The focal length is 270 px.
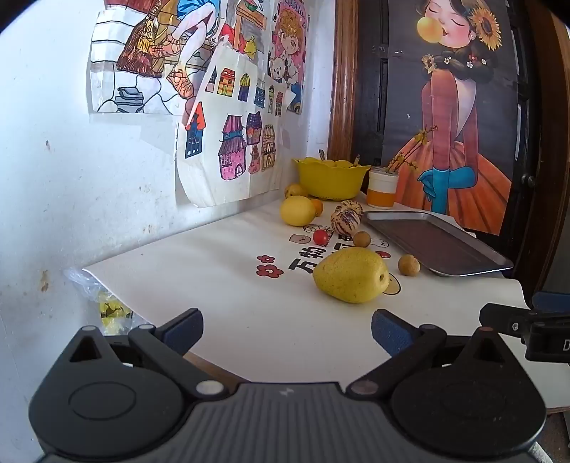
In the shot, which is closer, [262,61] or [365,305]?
[365,305]

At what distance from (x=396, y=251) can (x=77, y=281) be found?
1.358 feet

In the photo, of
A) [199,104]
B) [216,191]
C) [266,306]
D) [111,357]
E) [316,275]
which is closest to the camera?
[111,357]

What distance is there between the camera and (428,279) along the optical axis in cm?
30.3

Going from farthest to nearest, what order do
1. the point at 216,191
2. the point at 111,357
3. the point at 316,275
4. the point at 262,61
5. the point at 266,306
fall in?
the point at 262,61, the point at 216,191, the point at 316,275, the point at 266,306, the point at 111,357

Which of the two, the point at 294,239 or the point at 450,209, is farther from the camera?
the point at 450,209

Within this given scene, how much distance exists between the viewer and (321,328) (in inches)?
8.24

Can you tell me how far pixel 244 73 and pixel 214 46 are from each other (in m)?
0.085

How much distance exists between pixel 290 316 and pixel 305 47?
0.737 metres

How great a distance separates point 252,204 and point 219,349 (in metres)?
0.396

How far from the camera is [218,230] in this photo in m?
0.375

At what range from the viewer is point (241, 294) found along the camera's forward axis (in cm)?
23.9

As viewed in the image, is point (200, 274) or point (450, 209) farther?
point (450, 209)

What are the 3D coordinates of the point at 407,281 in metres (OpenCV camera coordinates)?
(0.147, 0.042, 0.297)

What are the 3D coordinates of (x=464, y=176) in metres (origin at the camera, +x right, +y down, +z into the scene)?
(0.700, -0.276, 0.841)

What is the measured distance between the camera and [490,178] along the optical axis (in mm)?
803

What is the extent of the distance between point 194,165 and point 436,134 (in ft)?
2.993

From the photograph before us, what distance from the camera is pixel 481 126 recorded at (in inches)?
29.33

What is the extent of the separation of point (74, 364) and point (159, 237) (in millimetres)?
278

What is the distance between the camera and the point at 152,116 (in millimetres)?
247

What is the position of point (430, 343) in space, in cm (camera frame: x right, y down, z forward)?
(4.9, 3.3, 7.7)

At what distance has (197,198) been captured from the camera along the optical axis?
328 millimetres

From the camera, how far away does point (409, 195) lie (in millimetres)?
948
